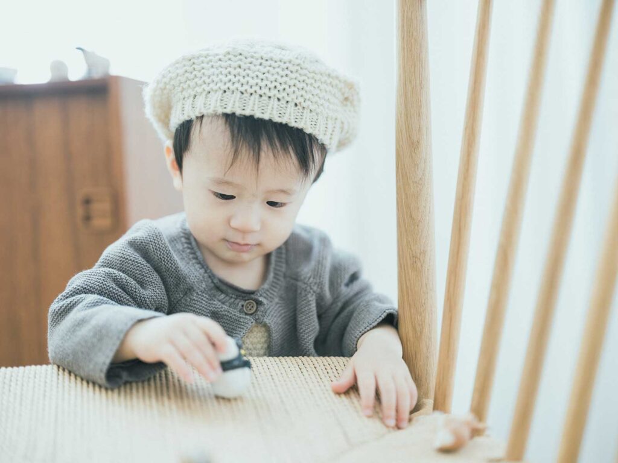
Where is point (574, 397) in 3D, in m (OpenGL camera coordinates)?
(0.18, -0.11, -0.39)

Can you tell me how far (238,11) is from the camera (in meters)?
1.22

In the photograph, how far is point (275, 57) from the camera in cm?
69

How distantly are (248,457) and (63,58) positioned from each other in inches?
41.2

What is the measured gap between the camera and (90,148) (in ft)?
3.56

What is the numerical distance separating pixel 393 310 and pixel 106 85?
0.67 metres

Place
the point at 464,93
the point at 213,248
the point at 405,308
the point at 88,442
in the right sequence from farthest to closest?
the point at 464,93, the point at 213,248, the point at 405,308, the point at 88,442

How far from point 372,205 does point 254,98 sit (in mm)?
611

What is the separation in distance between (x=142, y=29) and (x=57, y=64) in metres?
0.24

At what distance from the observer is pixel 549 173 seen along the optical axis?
0.93m

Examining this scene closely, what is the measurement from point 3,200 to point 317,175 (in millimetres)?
676

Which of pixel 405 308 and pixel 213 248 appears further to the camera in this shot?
pixel 213 248

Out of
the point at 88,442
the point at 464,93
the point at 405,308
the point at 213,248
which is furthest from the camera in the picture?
the point at 464,93

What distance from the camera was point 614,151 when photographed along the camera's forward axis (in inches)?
32.8

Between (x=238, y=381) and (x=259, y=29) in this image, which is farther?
(x=259, y=29)

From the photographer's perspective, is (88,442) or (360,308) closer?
(88,442)

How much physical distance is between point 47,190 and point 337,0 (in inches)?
27.3

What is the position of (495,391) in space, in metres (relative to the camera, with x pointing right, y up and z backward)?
(0.34, -0.29, -1.05)

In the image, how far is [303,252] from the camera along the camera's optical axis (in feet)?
2.98

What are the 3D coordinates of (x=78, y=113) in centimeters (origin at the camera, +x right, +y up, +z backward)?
(-43, 22, -107)

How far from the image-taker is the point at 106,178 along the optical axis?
110cm

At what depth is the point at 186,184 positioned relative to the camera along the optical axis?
766mm

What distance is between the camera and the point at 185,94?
0.72 meters
